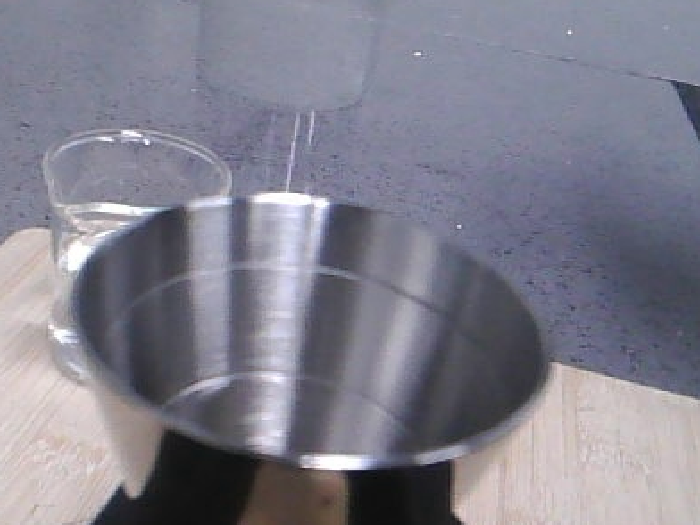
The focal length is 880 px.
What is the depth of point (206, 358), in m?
0.111
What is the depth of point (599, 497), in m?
0.240
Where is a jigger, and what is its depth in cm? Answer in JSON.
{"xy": [299, 356], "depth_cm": 11.4}
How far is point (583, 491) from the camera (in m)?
0.241
